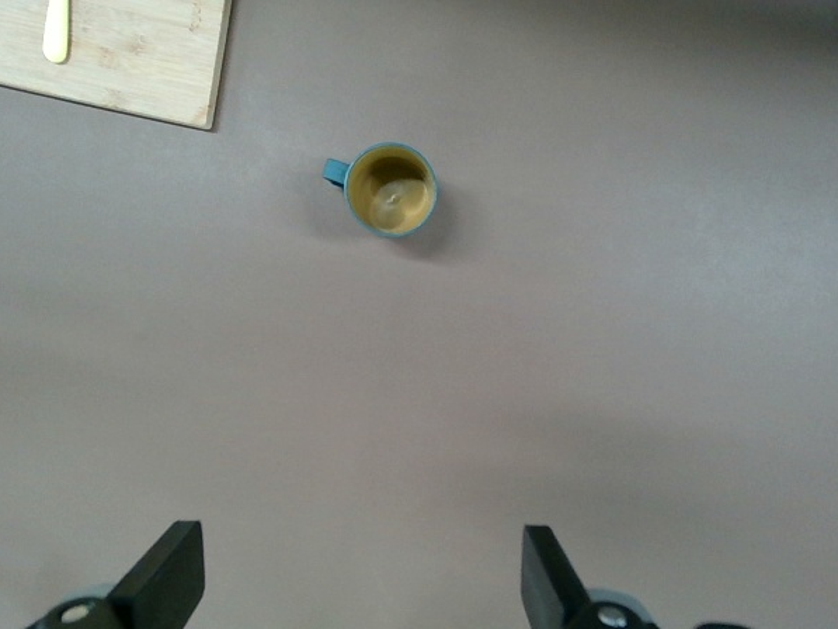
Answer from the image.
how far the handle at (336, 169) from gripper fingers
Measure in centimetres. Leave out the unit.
39.8
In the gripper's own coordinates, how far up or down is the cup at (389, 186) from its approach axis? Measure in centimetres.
up: 16.9
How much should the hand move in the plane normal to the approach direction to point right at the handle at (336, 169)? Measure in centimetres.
left: 4.7; up: 17.5
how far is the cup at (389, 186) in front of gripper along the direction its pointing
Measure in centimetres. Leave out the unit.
41.0
